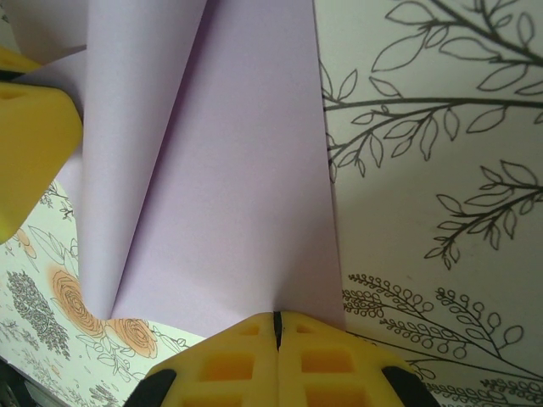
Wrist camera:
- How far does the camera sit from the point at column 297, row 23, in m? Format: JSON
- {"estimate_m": 0.061}
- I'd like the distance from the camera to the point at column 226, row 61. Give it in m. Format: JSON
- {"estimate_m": 0.071}
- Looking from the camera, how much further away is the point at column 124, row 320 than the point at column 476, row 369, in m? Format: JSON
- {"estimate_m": 0.073}
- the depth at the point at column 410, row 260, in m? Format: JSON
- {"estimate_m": 0.068}
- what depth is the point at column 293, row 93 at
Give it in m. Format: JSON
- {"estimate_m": 0.067}
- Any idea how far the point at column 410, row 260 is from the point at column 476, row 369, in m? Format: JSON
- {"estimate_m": 0.028}
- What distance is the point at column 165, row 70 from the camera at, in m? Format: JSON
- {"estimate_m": 0.069}
